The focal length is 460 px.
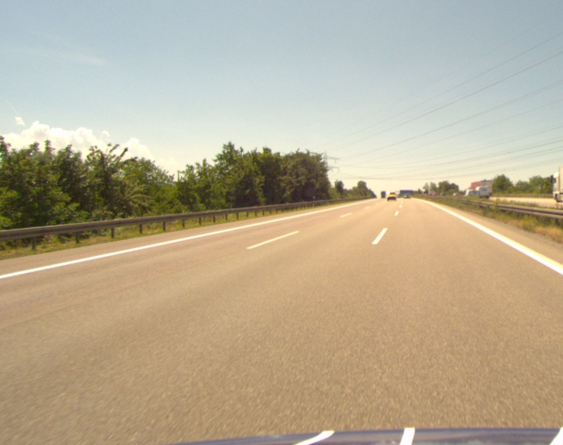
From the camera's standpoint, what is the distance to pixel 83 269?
44.1 ft

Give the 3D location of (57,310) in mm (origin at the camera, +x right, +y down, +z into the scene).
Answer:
(-3262, 1344, 8587)

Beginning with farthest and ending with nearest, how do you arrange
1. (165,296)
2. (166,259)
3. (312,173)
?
(312,173) → (166,259) → (165,296)

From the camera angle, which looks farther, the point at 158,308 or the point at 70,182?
the point at 70,182

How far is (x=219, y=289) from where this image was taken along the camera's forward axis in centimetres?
917

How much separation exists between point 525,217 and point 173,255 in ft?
48.8

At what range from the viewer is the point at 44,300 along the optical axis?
9606 millimetres

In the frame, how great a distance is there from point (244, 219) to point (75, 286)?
76.3 feet

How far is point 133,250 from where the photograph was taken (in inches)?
695

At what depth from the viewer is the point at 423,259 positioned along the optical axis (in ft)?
34.6

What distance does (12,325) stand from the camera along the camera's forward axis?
787cm

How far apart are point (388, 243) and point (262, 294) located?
7253mm

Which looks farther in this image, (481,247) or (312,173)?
(312,173)

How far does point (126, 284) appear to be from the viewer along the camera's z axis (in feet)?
34.4

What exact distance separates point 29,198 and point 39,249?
5.37 m

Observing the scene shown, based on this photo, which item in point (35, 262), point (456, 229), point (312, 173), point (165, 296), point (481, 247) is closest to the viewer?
point (165, 296)

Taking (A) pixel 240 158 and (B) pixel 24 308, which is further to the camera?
(A) pixel 240 158

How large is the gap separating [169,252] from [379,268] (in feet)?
27.0

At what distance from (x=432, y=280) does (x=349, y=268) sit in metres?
2.37

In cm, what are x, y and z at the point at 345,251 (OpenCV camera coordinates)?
(197, 83, 1334)

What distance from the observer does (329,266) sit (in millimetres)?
10840

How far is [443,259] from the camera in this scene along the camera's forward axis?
406 inches

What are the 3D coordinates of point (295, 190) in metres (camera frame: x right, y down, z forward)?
(2.70, -4.43, 64.61)
